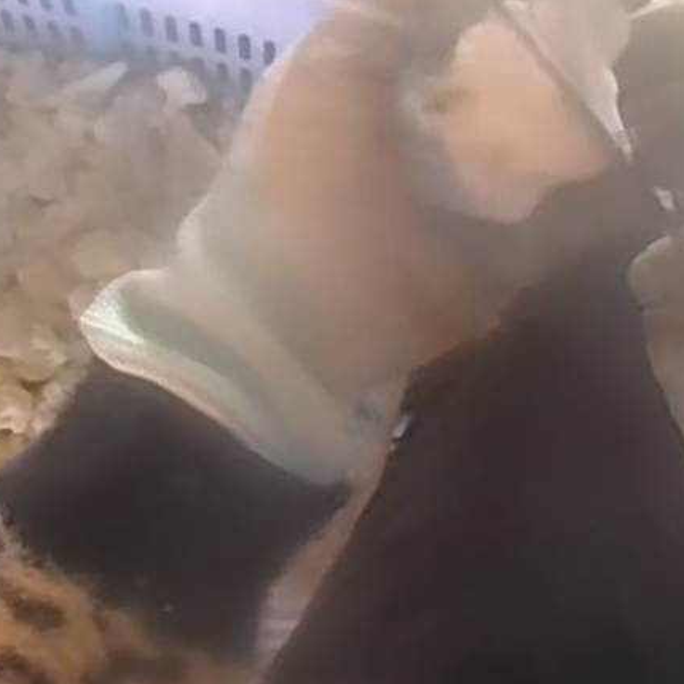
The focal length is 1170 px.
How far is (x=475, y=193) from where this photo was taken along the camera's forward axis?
0.279 m

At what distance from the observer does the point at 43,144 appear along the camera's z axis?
0.751m

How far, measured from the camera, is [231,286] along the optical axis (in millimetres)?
258

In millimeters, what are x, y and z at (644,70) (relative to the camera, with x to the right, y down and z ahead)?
(73, -66, 277)

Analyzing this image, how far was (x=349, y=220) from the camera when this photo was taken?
261 mm

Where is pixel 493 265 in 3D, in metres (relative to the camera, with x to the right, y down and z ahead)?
(0.037, -0.019, 0.285)

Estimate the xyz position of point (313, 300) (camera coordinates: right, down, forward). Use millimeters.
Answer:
(-6, -10, 260)

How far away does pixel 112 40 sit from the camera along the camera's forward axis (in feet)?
2.480

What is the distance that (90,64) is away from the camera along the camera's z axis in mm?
788

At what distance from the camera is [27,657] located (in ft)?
0.826

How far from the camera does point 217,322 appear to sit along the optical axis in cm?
25.8

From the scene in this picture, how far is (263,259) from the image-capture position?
0.845 ft
